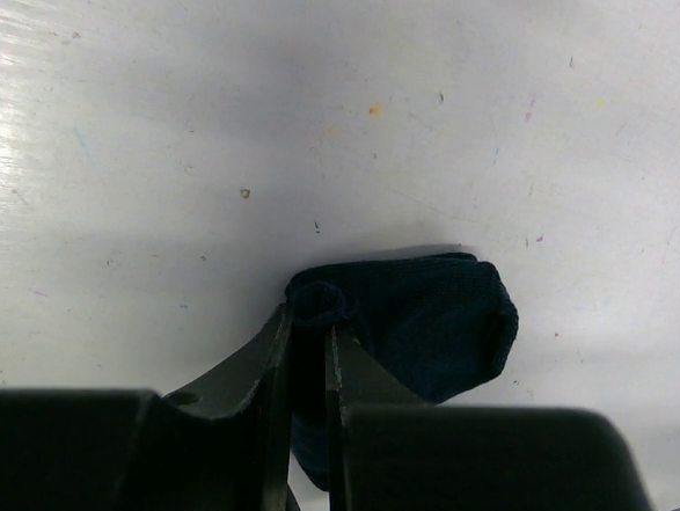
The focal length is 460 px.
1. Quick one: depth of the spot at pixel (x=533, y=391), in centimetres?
~24.5 centimetres.
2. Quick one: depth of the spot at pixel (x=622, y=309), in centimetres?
~23.9 centimetres.
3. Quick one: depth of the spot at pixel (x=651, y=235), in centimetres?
~21.6 centimetres.
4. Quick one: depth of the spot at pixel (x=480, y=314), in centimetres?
~17.4 centimetres.
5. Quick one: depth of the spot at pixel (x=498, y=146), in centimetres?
~15.4 centimetres.
